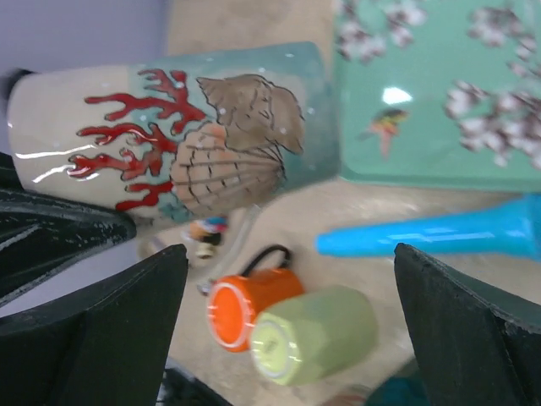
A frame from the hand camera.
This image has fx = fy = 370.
<question>Which horizontal direction in the frame should the gripper slide to line up with the orange mug at (246, 292)?</question>
<answer>left</answer>
<question>which way should the gripper go, right or left, to give the tray at (489, 96) more room?</question>
<answer>left</answer>
<question>With fingertips that can travel 10 centimetres in a straight line, would the gripper fail to reach the glossy mug at (172, 139)?</question>
<answer>no</answer>
<question>would the gripper's fingertips end up short of the orange mug at (246, 292) after going 20 centimetres forward?</question>
<answer>no</answer>
<question>Which vertical direction in the frame gets the orange mug at (246, 292) over to the glossy mug at (172, 139)?</question>
<answer>up</answer>
<question>When the orange mug at (246, 292) is moved to the tray at (489, 96), is the motion up or down in the image?</question>
<answer>up</answer>
